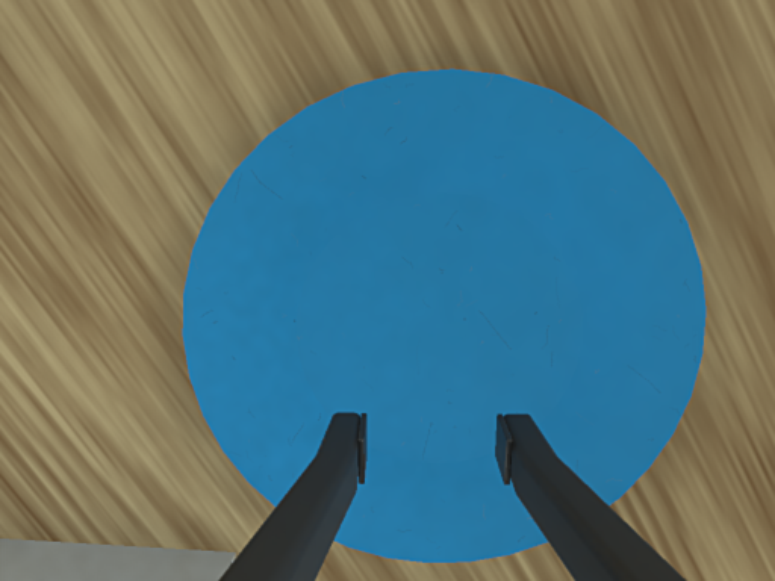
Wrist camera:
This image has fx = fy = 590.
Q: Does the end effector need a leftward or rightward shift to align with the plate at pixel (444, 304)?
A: Right, no doubt.
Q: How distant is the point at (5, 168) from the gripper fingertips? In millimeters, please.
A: Close to 224 mm.
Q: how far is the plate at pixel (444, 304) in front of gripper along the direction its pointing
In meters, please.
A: Approximately 0.107 m.
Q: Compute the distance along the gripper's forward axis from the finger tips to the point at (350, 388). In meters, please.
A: The point at (350, 388): 0.109 m.
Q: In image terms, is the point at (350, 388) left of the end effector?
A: yes
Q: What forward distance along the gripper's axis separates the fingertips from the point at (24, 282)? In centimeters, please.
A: It's 11.6 cm.
